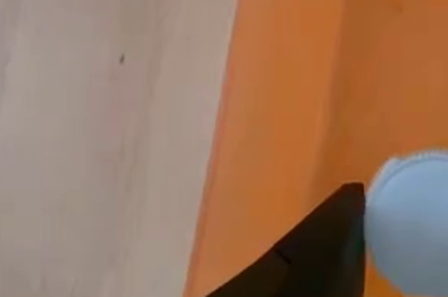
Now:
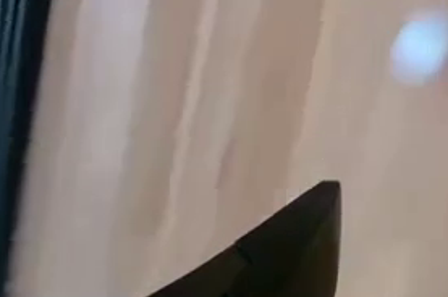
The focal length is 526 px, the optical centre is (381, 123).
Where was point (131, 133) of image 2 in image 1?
out of view
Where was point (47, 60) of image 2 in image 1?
out of view
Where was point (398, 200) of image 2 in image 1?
out of view
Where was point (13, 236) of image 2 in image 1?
out of view
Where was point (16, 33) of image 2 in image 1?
out of view
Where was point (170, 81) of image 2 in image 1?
out of view
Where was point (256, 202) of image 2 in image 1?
out of view
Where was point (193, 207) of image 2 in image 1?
out of view
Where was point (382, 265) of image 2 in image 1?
out of view
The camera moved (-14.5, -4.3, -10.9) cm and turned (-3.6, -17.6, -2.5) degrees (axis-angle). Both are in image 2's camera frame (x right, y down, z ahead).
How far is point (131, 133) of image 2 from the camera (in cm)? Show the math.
Same point in image 1: out of view, so can't triangulate
Depth by eye ≈ 39.1 cm
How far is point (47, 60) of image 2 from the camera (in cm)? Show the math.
Same point in image 1: out of view, so can't triangulate
Depth by eye ≈ 41.8 cm
